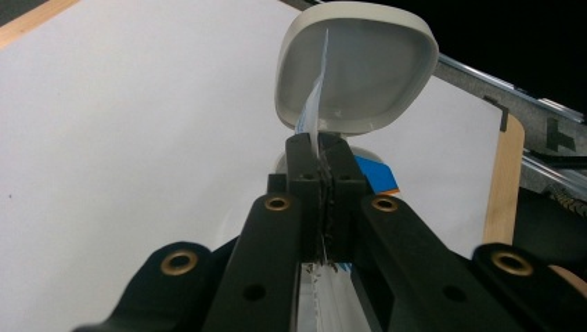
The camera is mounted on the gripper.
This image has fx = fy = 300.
[request] Point column 183, row 163 is how far from the camera?
[reply] 10.7 inches
[request] Point column 26, row 107 is how far from the camera?
[reply] 10.7 inches
[request] Point column 356, row 53 is how far from the camera?
[reply] 5.6 inches
[request] Point column 224, row 94 is how far from the camera?
[reply] 12.4 inches
[request] Point column 172, row 172 is how far from the camera?
[reply] 10.4 inches
[request] Point column 313, row 26 is how far from the camera?
[reply] 5.0 inches
